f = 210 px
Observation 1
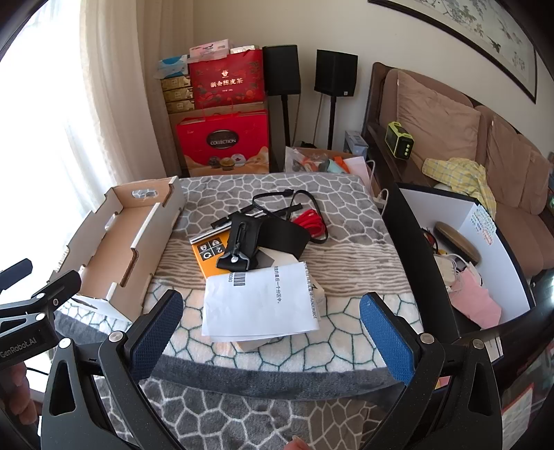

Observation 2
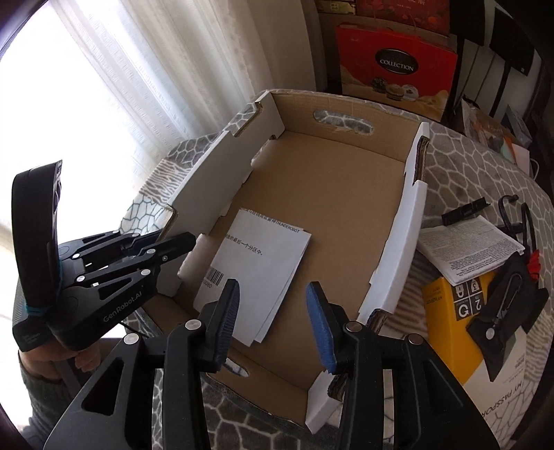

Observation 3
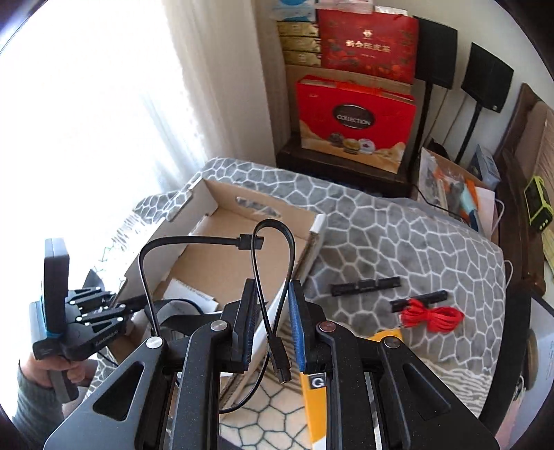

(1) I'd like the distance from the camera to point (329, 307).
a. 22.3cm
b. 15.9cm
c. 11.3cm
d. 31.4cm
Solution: a.
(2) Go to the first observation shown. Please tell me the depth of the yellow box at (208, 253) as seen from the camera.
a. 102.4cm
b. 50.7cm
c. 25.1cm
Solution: c.
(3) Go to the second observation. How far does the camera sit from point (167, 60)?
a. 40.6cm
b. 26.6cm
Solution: b.
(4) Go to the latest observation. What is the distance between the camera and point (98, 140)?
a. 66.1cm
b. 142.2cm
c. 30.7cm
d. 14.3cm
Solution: c.
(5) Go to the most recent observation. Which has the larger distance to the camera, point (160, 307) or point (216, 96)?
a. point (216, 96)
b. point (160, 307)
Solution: a.
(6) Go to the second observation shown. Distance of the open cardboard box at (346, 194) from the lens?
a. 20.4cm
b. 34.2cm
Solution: a.
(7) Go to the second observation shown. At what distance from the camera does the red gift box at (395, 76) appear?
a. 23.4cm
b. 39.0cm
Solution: b.
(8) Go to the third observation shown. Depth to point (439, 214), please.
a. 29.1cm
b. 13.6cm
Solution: a.
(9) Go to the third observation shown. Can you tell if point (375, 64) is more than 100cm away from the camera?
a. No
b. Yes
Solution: a.
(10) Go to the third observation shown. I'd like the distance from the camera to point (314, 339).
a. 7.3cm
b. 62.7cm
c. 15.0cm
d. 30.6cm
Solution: a.
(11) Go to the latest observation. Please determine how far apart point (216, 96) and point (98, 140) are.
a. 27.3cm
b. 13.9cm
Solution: a.
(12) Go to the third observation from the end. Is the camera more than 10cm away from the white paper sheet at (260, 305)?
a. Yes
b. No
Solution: a.
